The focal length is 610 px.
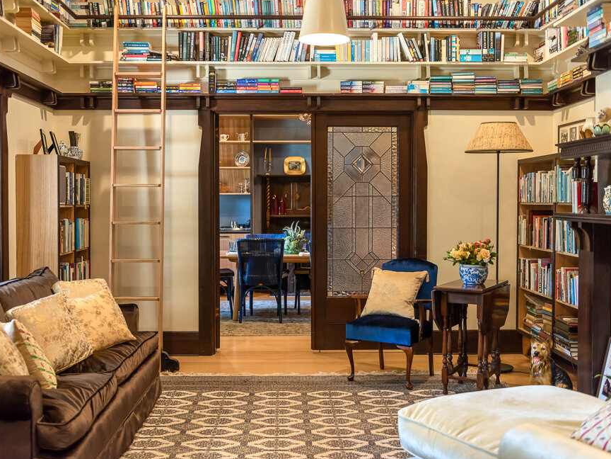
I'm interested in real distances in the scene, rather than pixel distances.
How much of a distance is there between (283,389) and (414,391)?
95 cm

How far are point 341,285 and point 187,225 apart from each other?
5.04 ft

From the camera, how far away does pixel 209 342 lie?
550 cm

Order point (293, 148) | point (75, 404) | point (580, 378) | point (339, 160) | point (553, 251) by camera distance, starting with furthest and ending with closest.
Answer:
point (293, 148) > point (339, 160) > point (553, 251) > point (580, 378) > point (75, 404)

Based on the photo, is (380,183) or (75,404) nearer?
(75,404)

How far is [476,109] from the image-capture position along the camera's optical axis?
18.4 feet

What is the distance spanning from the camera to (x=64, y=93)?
538cm

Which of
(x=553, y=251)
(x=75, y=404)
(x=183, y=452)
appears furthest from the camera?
(x=553, y=251)

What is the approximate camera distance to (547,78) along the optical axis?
5.67m

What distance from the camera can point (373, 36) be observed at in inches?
212

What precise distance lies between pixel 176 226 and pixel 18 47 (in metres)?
1.95

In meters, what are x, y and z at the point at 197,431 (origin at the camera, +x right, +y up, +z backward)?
(-0.64, -1.19, -3.58)

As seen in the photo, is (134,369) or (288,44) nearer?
(134,369)

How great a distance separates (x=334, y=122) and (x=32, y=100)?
103 inches

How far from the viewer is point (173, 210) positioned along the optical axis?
18.1 feet

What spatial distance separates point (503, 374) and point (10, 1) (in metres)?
4.67

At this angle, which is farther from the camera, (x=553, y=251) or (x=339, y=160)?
(x=339, y=160)

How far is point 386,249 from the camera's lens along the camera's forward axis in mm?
5742

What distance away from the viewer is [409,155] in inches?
225

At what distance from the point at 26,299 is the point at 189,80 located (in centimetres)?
286

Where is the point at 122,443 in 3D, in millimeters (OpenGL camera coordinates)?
(-961, -1124, -3168)

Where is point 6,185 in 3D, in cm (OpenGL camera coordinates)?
(-213, 31, -427)

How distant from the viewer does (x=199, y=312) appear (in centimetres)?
549
